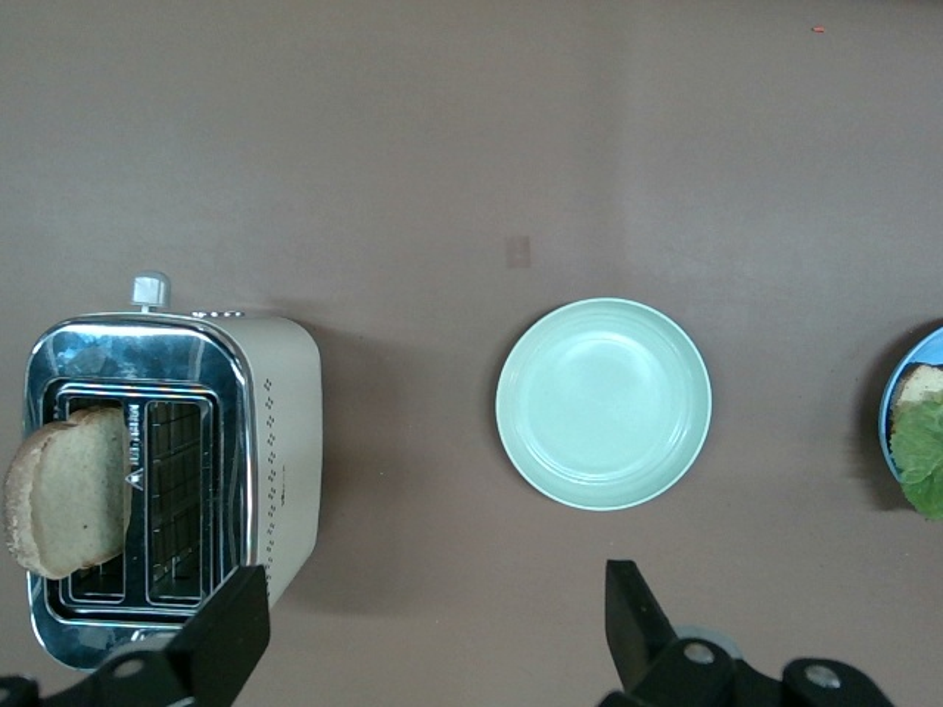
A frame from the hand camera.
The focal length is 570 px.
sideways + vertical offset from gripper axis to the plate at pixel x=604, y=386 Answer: Move 13.1 cm to the right and 0.4 cm up to align with the plate at pixel x=604, y=386.
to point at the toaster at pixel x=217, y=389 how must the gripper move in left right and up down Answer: You'd go 15.7 cm to the left and 2.5 cm up.
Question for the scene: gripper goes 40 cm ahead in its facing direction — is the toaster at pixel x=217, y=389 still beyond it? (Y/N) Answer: N
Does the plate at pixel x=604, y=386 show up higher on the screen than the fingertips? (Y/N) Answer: Y.
